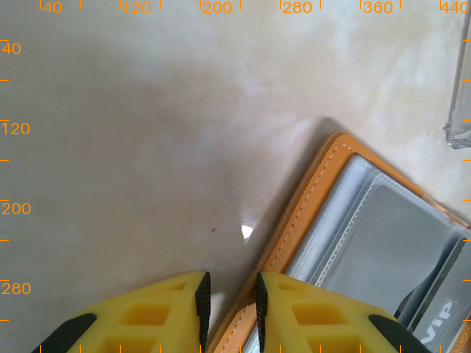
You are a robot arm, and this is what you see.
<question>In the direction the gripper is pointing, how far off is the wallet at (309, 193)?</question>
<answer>1.0 cm</answer>
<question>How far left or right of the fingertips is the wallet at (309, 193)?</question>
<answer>2.4 cm to the right</answer>
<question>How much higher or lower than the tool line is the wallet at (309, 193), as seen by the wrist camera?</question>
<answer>2.9 cm up</answer>
